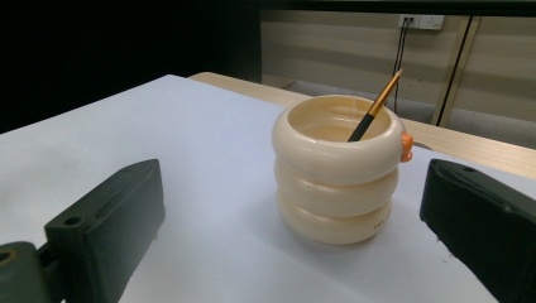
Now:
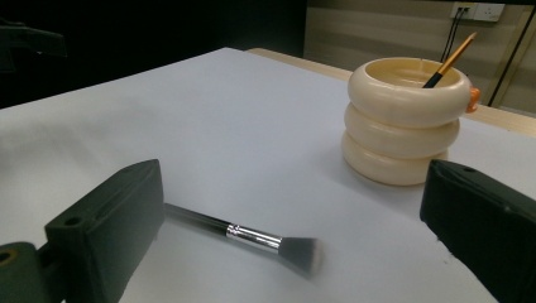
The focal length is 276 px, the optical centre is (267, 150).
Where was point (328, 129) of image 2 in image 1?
[267, 171]
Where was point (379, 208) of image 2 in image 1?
[319, 280]
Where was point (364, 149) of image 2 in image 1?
[298, 206]
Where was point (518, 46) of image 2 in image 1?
[461, 51]
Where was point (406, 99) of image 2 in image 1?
[331, 155]
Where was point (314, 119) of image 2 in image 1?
[253, 159]
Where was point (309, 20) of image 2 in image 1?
[265, 35]
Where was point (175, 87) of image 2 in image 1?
[103, 129]
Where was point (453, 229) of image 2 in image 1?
on the gripper
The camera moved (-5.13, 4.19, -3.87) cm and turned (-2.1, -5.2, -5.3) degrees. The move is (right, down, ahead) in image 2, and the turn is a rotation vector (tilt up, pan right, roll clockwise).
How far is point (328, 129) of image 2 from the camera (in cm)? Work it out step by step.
In image 1: (267, 171)
Lens distortion: small
Corrected for the turn = (267, 171) rotated by (2.1, 5.2, 5.3) degrees = (291, 162)
Parallax in x = 291 - 328 = -37 px
Pixels from centre = 291 - 267 = 24 px
Depth = (focal length * move right - pixels from centre * move ahead) / parallax = (276 * (-5.13) - 24 * (-3.87)) / (-37) = (-1415.88 - (-92.88)) / (-37) = -1323 / (-37) = 35.8 cm
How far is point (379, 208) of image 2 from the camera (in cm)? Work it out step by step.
In image 1: (319, 280)
Lens distortion: small
Corrected for the turn = (319, 280) rotated by (2.1, 5.2, 5.3) degrees = (332, 276)
Parallax in y = 276 - 208 = 68 px
Pixels from centre = 276 - 150 = 126 px
Depth = (focal length * move down - pixels from centre * move ahead) / parallax = (276 * 4.19 - 126 * (-3.87)) / 68 = (1156.44 - (-487.62)) / 68 = 1644.06 / 68 = 24.2 cm
